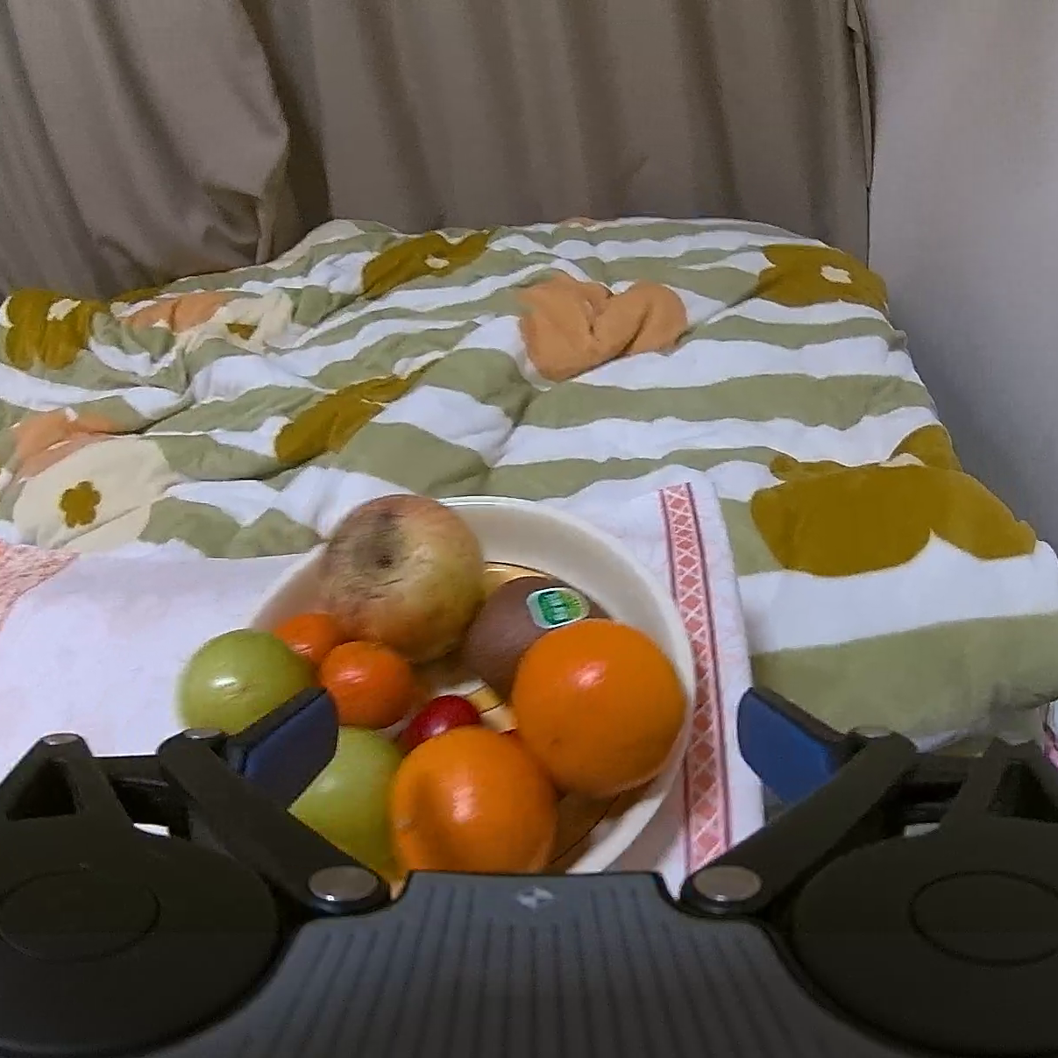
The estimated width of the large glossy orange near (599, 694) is 5 centimeters.
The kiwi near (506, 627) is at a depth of 25 centimeters.
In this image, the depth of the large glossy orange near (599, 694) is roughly 20 centimeters.
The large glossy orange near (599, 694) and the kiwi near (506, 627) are 7 centimeters apart.
